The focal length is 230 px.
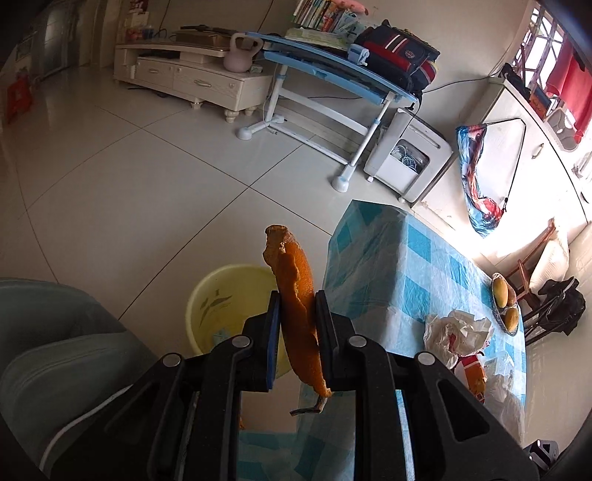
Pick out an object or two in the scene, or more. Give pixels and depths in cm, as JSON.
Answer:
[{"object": "table", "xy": [400, 266], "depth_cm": 28.8}, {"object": "orange peel", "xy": [296, 292], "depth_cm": 11.0}, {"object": "yellow bin", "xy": [236, 306], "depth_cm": 53.8}]

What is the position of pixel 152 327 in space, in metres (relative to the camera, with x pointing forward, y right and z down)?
(0.491, -0.377, 0.233)

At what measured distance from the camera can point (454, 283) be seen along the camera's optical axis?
0.317 m

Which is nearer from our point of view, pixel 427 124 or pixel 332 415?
pixel 332 415

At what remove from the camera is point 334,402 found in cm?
20.5

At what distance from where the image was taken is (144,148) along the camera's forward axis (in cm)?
87.1

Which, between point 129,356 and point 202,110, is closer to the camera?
point 129,356

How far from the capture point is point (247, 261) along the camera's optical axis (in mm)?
720

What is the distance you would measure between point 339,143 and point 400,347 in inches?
55.44

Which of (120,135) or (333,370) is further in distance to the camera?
(120,135)

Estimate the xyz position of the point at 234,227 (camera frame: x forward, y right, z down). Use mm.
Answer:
(779, -210, -44)

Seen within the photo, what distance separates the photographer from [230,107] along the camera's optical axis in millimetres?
1101

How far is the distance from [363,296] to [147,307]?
555 mm

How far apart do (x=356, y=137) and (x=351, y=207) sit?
1014 mm

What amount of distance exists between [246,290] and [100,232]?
0.589 meters

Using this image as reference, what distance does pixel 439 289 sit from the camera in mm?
295

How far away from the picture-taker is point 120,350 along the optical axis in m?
0.275

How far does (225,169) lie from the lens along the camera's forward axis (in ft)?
3.100
